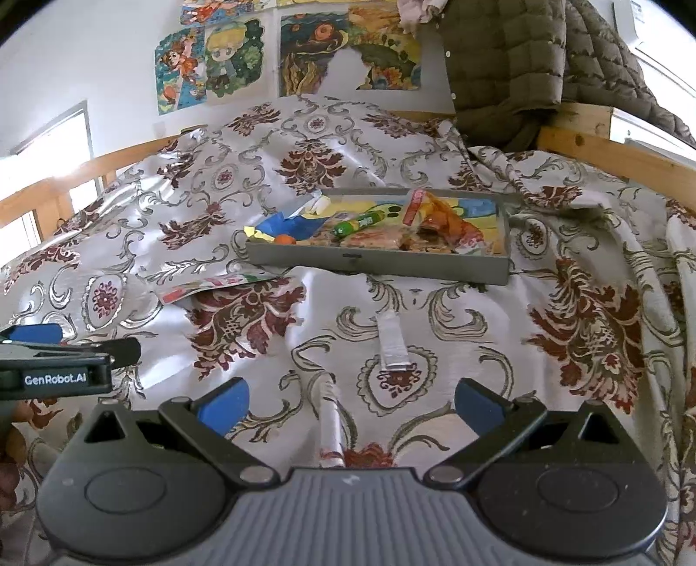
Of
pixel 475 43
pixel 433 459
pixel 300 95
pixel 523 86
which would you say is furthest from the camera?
pixel 300 95

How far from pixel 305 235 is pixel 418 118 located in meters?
0.818

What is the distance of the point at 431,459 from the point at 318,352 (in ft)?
0.475

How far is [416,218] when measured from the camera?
1.459ft

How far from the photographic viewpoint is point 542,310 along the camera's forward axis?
28.5 cm

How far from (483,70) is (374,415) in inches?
34.79

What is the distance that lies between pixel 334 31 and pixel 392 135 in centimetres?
65.3

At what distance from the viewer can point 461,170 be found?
2.132 feet

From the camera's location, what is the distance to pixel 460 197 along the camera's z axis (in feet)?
1.770

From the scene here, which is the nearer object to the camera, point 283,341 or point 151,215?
point 283,341

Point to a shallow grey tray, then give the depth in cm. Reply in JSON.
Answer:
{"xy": [379, 266], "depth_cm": 38.0}

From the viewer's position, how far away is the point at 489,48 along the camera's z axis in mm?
588

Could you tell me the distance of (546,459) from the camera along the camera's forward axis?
0.053 m

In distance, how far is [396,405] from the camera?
0.222 meters

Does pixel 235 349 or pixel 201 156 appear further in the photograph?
pixel 201 156

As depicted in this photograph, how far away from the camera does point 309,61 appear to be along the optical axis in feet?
3.148

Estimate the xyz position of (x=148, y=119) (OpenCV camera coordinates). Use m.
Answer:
(-0.907, -0.815, 1.053)

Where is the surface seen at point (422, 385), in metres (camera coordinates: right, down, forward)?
(0.053, 0.063, 0.237)
